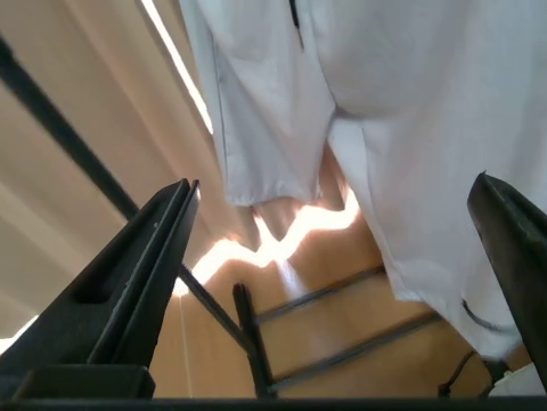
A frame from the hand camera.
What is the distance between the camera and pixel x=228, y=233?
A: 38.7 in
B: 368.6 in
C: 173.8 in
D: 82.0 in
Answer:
A
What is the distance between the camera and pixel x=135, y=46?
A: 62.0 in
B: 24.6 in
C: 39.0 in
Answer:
B
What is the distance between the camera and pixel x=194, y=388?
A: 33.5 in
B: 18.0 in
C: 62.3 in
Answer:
A
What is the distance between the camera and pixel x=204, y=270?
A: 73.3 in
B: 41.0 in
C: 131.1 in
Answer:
B
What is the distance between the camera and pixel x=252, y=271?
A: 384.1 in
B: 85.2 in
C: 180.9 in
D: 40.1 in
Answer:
D
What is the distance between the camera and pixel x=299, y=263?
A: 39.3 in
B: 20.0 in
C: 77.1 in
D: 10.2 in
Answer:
A
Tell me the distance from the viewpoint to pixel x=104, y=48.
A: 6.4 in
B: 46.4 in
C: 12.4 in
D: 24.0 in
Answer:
D
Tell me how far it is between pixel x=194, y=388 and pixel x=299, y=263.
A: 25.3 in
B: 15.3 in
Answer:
B
